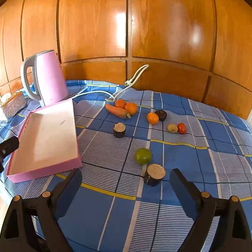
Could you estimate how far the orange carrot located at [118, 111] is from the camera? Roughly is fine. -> 35 cm or so.
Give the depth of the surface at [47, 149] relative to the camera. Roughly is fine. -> 24 cm.
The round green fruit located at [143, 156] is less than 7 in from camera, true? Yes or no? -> No
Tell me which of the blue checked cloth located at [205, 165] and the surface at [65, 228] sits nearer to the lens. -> That would be the surface at [65, 228].
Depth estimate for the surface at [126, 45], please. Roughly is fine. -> 44 cm.
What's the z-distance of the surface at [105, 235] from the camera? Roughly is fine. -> That's 12 cm.
